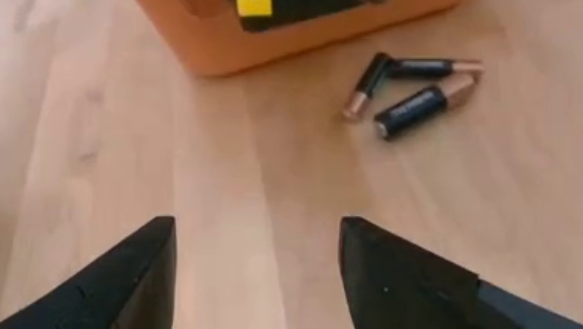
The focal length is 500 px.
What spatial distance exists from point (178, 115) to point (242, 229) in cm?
8.9

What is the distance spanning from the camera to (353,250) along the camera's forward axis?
0.10 m

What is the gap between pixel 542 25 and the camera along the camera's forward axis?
10.72 inches

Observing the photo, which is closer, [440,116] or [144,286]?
[144,286]

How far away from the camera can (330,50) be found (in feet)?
0.95

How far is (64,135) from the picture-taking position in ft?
0.96

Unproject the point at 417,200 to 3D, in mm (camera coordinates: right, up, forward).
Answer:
(54, -15, 227)

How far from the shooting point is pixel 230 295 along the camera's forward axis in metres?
0.21

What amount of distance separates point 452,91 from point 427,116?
16mm

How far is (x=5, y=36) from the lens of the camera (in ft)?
1.23

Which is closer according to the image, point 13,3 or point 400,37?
point 400,37

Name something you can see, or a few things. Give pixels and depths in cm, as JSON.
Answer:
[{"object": "orange tray", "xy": [187, 13], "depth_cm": 24.1}]

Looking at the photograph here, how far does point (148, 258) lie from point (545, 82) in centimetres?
22.9

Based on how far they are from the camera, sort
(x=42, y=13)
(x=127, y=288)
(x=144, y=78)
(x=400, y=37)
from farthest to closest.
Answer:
(x=42, y=13) → (x=144, y=78) → (x=400, y=37) → (x=127, y=288)

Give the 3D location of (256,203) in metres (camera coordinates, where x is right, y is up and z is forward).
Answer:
(-0.017, -0.018, 0.241)

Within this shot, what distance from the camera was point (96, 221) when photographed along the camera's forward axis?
251mm

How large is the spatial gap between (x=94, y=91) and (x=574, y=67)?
26.7cm

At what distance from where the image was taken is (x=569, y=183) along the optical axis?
219 mm
